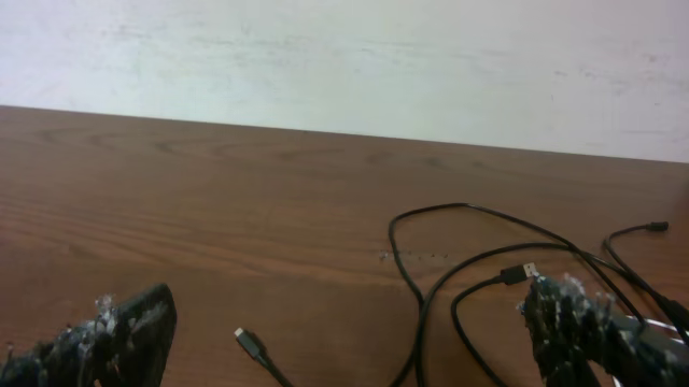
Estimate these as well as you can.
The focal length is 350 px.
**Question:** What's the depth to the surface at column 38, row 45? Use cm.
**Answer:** 58.0 cm

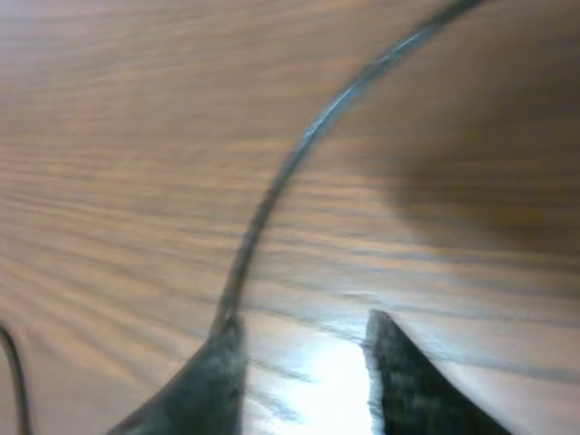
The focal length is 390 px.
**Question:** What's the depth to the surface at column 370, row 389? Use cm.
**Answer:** 15.3 cm

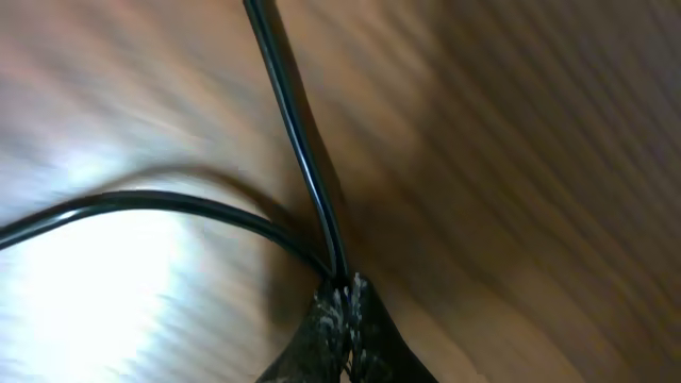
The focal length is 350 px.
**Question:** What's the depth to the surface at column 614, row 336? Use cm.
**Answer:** 12.5 cm

